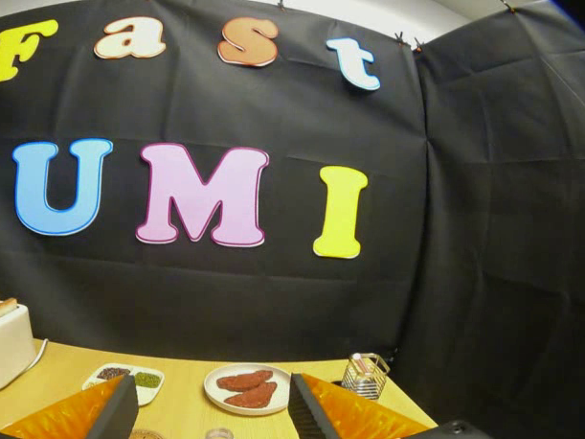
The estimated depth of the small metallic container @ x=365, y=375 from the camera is 535 mm.
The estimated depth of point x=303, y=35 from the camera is 968 mm.
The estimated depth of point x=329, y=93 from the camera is 965 mm.
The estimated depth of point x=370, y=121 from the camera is 1005 mm.
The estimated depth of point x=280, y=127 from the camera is 893 mm.
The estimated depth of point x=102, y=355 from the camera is 590 mm.
